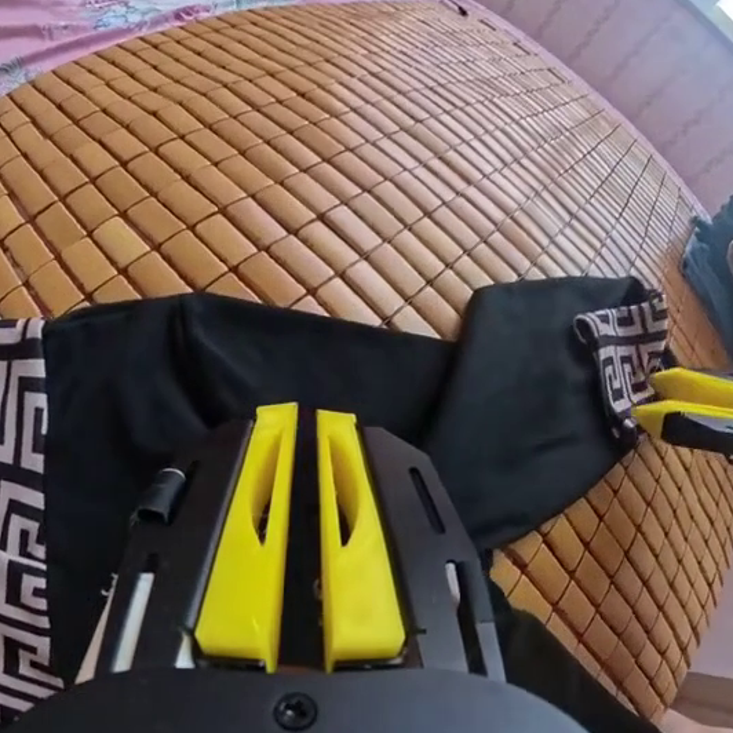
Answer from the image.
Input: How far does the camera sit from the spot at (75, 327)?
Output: 179 millimetres
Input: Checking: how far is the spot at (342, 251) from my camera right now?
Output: 278 millimetres
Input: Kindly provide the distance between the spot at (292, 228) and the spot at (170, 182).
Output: 102 millimetres
